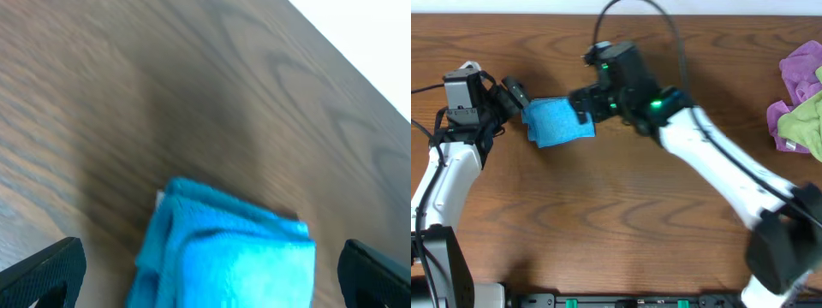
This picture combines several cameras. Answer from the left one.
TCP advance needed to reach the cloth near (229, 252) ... 0.072 m
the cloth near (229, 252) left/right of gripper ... right
